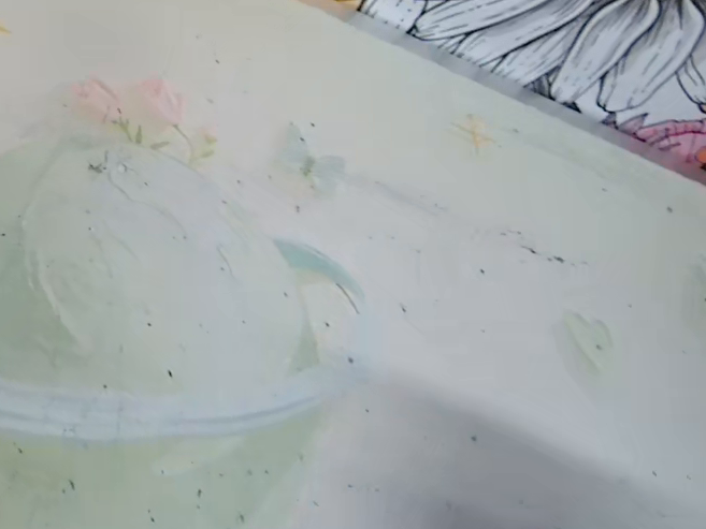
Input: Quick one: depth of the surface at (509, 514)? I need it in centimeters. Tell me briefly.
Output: Somewhere near 39.6 centimetres.
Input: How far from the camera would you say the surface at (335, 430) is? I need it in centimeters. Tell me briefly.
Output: About 35.4 centimetres from the camera.
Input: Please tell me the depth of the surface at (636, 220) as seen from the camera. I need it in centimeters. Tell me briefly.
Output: 58.8 centimetres from the camera.
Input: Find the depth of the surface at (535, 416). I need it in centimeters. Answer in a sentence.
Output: The camera is 43.9 centimetres from the surface at (535, 416).
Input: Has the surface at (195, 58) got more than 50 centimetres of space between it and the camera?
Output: no
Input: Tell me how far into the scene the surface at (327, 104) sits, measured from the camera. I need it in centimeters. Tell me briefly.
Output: Approximately 45.5 centimetres.
